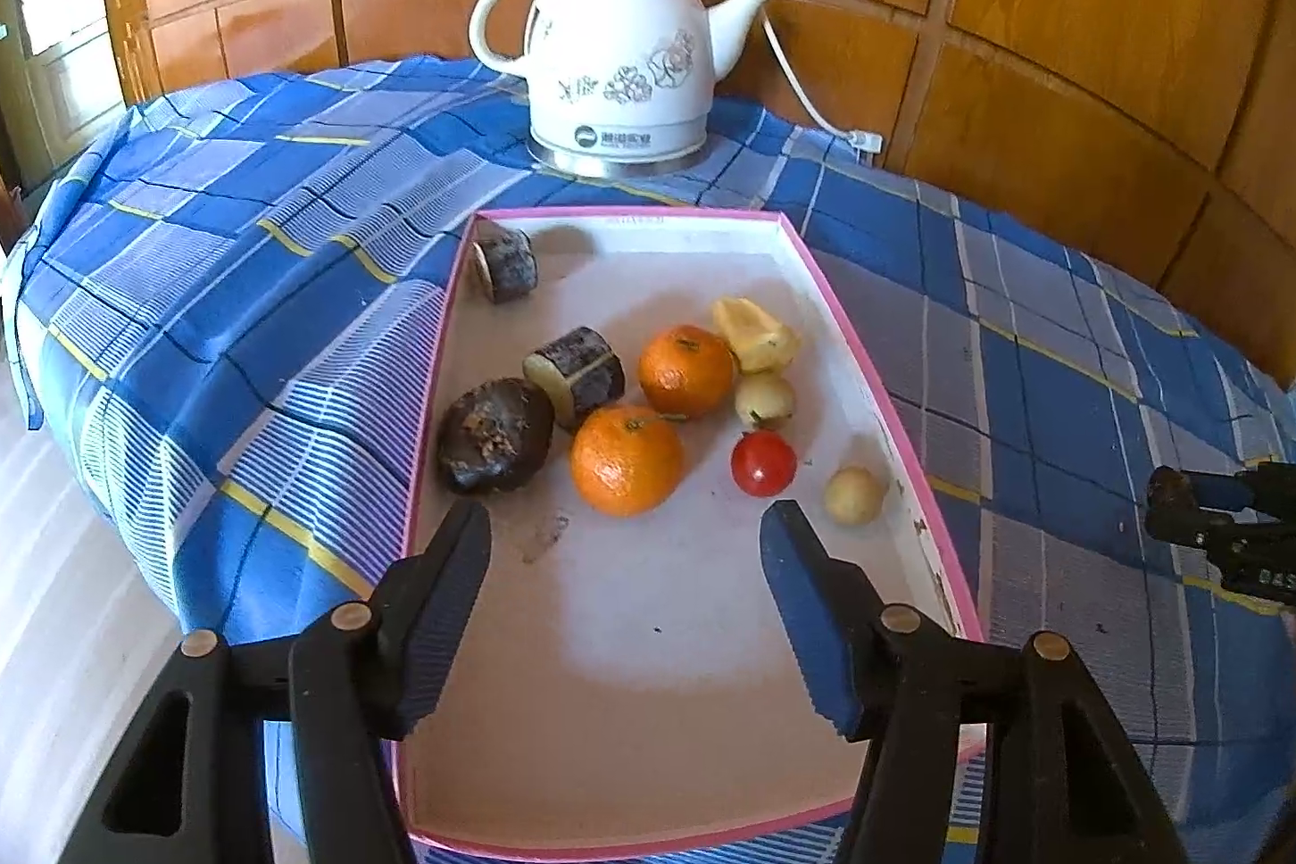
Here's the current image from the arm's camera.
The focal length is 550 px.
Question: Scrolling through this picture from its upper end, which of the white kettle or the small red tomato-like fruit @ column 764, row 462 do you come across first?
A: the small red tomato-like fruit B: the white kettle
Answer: B

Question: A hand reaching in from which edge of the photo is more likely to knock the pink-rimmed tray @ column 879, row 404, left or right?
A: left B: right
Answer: B

